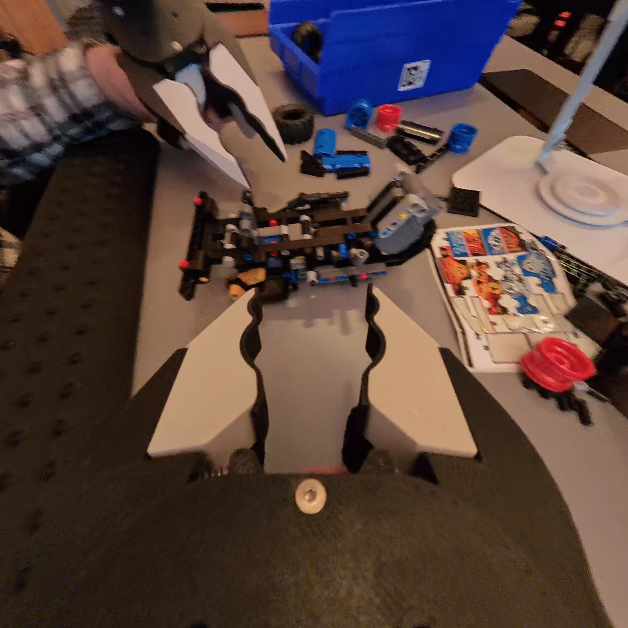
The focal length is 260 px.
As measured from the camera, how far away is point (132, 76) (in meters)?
0.212

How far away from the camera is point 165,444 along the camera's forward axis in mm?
62

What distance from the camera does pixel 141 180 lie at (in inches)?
11.04

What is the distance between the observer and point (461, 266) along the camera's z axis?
238 mm

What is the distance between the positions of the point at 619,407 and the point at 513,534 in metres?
0.209

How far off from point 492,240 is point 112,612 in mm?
310

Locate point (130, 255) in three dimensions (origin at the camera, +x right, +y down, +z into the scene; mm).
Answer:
(-158, -50, 227)

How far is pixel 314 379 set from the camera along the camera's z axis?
0.186 meters

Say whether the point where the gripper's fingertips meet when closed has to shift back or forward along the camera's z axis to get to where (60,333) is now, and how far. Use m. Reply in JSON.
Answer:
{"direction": "forward", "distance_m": 0.028}

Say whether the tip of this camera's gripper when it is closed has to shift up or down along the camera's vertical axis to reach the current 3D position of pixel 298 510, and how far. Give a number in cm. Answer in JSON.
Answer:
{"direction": "down", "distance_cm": 5.0}

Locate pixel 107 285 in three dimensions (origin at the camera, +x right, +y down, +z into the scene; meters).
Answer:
(-0.159, -0.022, 0.203)

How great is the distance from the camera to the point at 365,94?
36.9 centimetres

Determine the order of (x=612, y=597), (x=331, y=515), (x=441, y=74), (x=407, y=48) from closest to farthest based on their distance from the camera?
1. (x=331, y=515)
2. (x=612, y=597)
3. (x=407, y=48)
4. (x=441, y=74)

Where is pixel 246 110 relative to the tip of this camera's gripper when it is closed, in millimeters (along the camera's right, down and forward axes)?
(-62, -168, 84)

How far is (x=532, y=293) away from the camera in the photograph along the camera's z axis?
0.729 feet

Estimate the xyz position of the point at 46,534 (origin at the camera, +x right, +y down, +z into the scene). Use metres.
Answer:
(-0.128, 0.106, 0.126)

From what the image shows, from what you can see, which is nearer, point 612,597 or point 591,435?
point 612,597

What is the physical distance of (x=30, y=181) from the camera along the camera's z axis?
0.324m

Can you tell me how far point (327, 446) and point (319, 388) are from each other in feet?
0.118

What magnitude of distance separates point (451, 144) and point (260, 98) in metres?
0.237

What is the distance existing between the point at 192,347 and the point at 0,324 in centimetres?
20.0

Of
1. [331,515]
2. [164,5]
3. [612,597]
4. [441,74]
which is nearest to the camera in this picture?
[331,515]

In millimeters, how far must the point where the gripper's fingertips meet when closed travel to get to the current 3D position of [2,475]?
193

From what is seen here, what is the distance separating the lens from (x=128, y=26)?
0.205 m

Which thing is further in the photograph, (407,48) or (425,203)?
(407,48)

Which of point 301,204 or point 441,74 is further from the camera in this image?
point 441,74

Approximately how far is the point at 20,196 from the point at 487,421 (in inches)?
25.57
